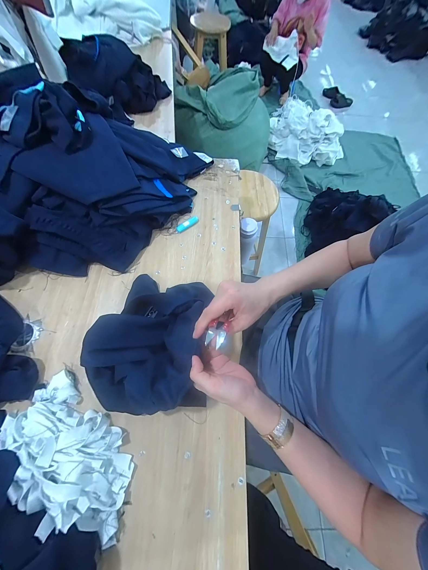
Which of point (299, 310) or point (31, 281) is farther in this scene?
point (31, 281)

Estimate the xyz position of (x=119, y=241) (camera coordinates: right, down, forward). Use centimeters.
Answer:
(-23.2, -10.6, 50.6)

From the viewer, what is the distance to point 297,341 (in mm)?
341

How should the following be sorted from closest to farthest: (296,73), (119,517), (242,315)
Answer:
(242,315) < (119,517) < (296,73)

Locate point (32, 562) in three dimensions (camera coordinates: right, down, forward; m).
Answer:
(-0.220, 0.335, 0.249)

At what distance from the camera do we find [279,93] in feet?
6.72

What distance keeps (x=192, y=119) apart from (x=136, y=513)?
169.2 cm

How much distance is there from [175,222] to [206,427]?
0.51m

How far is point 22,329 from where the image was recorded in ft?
1.50

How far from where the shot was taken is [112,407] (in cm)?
38.2

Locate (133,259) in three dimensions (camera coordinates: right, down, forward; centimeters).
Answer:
(-21.1, -6.7, 53.6)

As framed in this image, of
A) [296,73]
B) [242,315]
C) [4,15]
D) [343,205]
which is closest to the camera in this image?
[242,315]

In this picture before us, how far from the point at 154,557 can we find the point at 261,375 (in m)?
0.35

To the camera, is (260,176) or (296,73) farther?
(296,73)

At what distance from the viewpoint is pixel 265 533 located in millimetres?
501

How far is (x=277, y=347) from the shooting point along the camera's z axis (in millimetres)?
379

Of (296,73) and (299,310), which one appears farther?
(296,73)

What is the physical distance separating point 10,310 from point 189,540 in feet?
1.90

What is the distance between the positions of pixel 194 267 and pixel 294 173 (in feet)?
5.28

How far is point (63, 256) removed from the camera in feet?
1.60

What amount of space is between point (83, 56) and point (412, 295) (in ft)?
3.58

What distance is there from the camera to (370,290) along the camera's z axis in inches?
8.89

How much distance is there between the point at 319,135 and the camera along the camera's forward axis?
5.313ft
